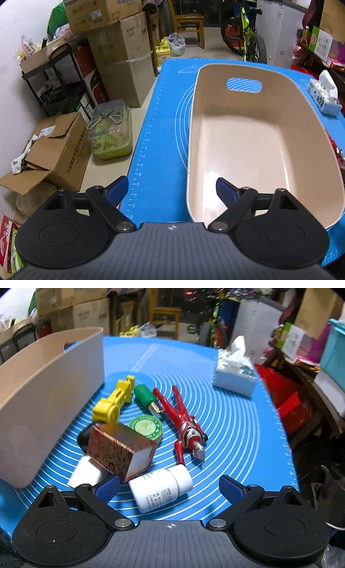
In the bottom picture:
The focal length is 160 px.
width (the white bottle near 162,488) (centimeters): 3.5
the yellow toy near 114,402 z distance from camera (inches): 8.2
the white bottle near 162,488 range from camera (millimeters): 143
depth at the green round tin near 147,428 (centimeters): 20.8
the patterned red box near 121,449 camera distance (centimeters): 14.0
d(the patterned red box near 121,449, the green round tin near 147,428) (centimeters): 7.3
